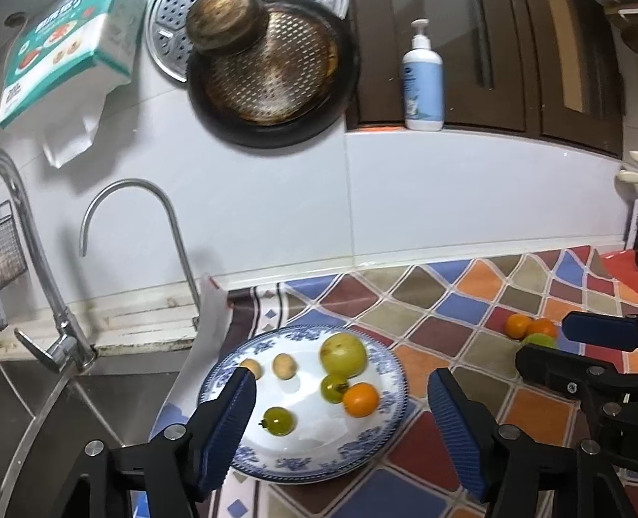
- So how far is the large yellow-green fruit at <343, 354> from pixel <188, 301> in centimetres?
- approx. 29.6cm
- Depth to the soap bottle at <423, 83>, please. Give it in centimetres.
- approx. 37.5cm
- How far away from the viewer does the dark pan at <271, 73> sit in centimetres?
- approx. 31.8cm
- How far away does the blue-and-white plate at <296, 467> sit from the point where this was shot in centimetres?
- approx. 20.3cm
- Give me the range from the camera to pixel <98, 386>. Give it in centimetres.
- approx. 35.1cm
- More than 13cm between the camera and pixel <246, 361>? Reply YES or NO.
- YES
